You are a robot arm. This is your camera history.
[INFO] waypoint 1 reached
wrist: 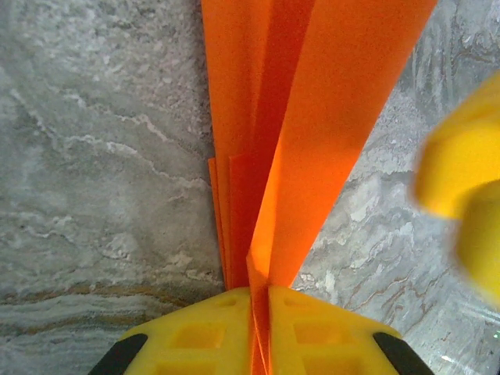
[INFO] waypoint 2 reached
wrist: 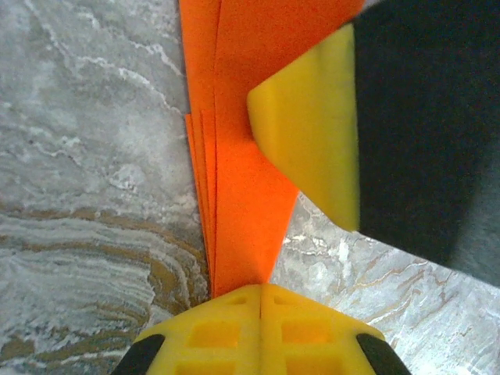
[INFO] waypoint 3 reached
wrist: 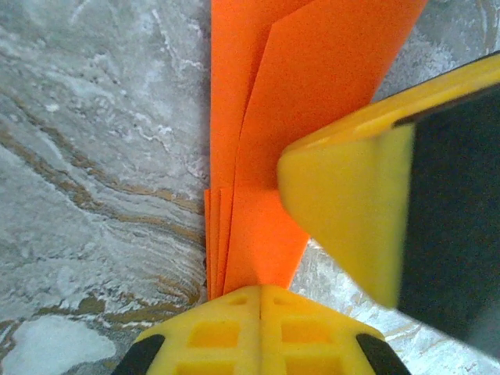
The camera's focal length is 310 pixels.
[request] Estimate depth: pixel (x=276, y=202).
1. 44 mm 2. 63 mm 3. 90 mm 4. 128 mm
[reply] 3
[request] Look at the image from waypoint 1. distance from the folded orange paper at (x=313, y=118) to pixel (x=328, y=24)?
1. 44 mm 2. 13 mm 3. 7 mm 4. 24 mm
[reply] 4
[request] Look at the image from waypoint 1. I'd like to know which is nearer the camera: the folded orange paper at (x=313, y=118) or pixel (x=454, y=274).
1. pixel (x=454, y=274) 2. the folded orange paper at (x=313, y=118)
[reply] 2
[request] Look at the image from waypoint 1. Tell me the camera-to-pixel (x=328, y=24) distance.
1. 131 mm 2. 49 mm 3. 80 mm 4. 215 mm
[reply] 3
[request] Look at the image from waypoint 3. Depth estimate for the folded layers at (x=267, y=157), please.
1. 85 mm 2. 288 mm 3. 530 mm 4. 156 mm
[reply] 1
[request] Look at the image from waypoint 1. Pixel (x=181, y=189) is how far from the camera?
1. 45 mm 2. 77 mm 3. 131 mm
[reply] 2
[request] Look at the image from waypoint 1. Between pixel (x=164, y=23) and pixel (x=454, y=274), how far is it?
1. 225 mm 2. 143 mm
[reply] 1
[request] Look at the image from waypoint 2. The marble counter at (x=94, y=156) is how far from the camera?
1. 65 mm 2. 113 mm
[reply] 1
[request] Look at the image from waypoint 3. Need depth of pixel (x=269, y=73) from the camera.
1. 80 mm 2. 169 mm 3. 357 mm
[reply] 1
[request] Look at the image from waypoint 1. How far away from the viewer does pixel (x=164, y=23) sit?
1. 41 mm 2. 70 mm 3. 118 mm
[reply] 2
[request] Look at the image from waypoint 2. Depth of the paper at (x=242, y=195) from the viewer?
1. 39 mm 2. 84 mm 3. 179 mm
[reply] 2
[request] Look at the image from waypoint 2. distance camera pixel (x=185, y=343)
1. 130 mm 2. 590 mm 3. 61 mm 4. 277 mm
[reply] 3
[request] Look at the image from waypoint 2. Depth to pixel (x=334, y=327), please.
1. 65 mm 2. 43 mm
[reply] 1
